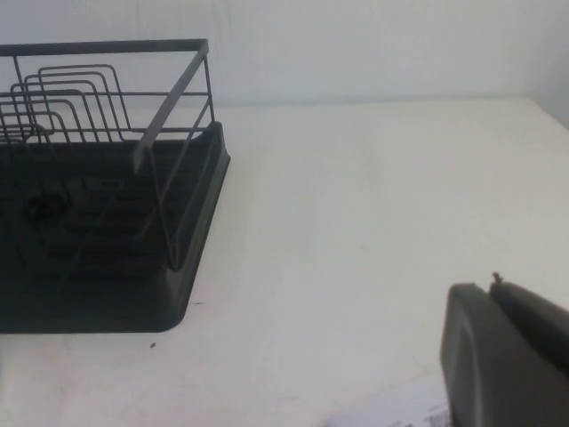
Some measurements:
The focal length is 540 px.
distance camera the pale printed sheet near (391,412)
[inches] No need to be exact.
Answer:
12 inches
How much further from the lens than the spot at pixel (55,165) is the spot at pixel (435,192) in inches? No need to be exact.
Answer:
8 inches
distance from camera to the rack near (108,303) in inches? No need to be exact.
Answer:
14 inches
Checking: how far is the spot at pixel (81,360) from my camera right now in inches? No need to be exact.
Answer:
14 inches
